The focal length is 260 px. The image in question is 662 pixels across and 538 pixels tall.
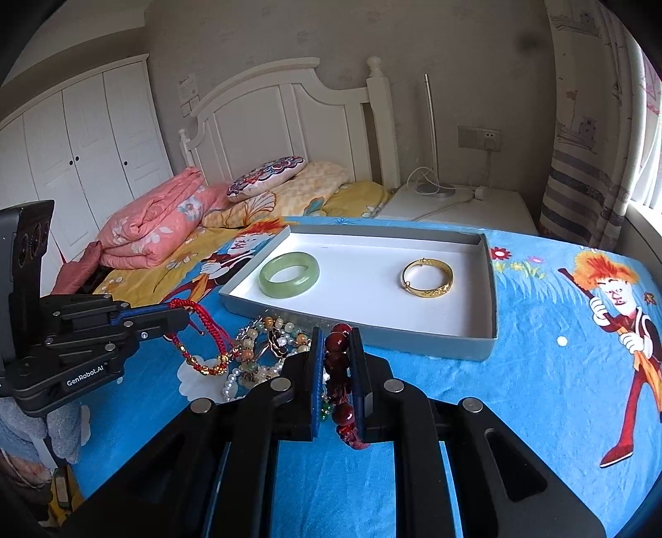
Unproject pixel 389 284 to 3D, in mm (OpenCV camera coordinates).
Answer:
(64, 12, 283)

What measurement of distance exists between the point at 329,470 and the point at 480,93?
3.602ft

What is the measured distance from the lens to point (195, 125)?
139.1cm

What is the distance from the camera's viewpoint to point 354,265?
0.323 m

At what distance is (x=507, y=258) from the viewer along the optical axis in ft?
0.918

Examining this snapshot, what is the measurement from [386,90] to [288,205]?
1.955ft

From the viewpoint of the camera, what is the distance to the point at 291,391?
70 mm

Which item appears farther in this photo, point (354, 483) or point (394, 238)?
point (394, 238)

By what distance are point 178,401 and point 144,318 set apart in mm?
121

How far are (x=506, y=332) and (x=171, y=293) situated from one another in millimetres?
463

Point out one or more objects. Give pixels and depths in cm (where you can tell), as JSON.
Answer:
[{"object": "folded pink quilt", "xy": [153, 219], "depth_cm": 85.8}, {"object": "shallow grey box", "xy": [490, 290], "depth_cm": 21.2}, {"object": "dark red bead bracelet", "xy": [341, 373]}, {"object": "white nightstand", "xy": [459, 207], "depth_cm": 73.0}, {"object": "red cord bracelet", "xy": [199, 344]}, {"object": "green jade bangle", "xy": [290, 274]}]

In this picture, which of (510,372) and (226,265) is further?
(226,265)

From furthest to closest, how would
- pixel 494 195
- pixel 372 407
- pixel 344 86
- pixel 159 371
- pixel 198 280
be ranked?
pixel 344 86, pixel 494 195, pixel 198 280, pixel 159 371, pixel 372 407

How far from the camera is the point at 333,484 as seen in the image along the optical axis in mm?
129

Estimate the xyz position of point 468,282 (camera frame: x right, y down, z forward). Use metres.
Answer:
(0.152, 0.010, 0.257)

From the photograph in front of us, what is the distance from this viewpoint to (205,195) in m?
1.116

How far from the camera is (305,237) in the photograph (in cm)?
39.1

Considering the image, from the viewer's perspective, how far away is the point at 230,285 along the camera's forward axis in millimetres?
296
